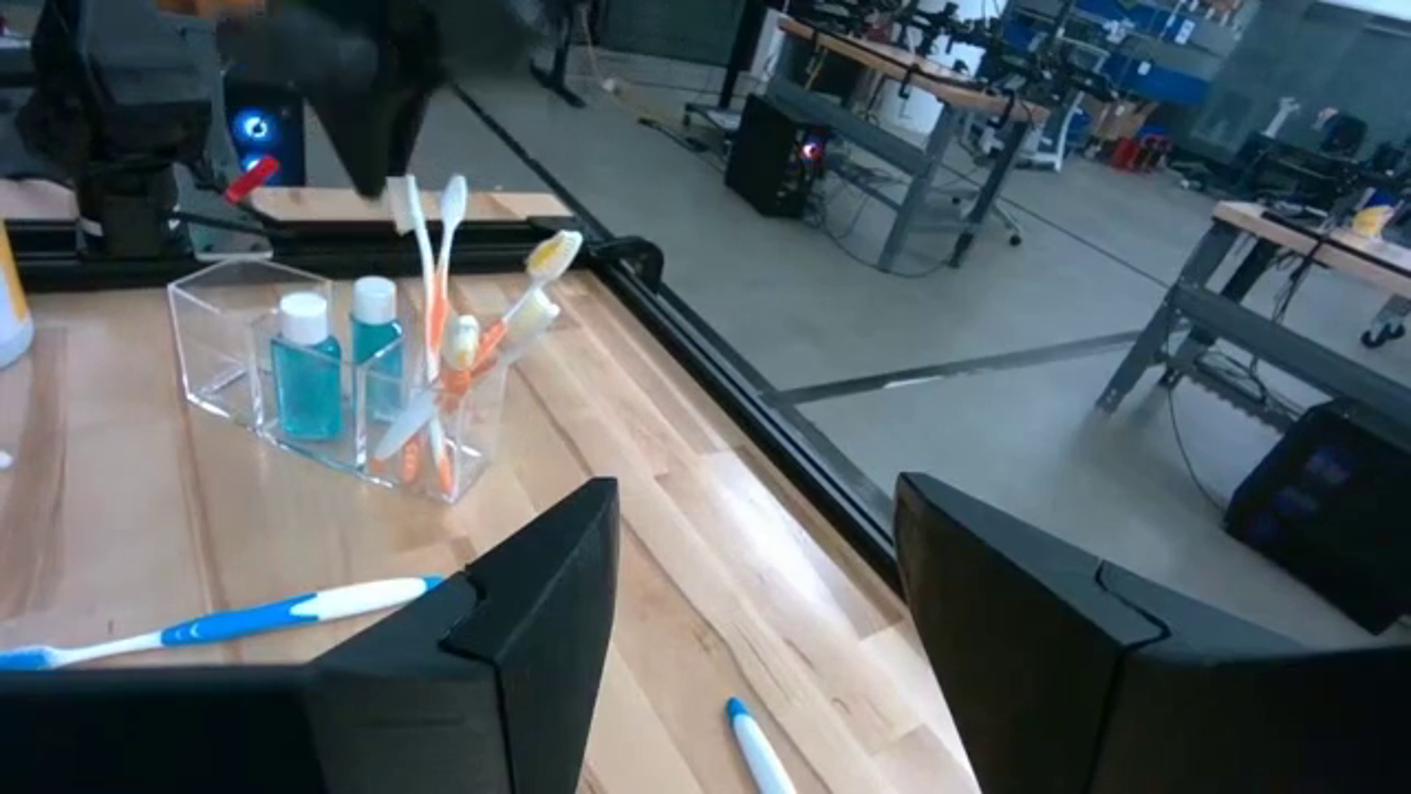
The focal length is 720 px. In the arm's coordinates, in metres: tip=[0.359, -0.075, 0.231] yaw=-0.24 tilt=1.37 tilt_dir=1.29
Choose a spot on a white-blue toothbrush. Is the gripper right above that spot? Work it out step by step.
White-blue toothbrush: pixel (331, 605)
Spot straight below the gripper: below the image
Error right in the image ≈ -0.142 m
Error up in the image ≈ 0.150 m
Image right, in the arm's axes = (cos(yaw), sin(yaw)) = (cos(-0.24), sin(-0.24)) = (0.971, -0.238)
Image up, in the arm's axes = (-sin(yaw), cos(yaw)) = (0.238, 0.971)
Move = error right × image right + error up × image up = -0.142 × (0.971, -0.238) + 0.150 × (0.238, 0.971) = (-0.102, 0.179) m
New position = tip + move = (0.359, -0.075) + (-0.102, 0.179) = (0.257, 0.104) m
Length of the move = √((-0.102)² + 0.179²) = 0.206 m
Lined up (within 0.02 m)? 0.206 ≥ 0.02, so no
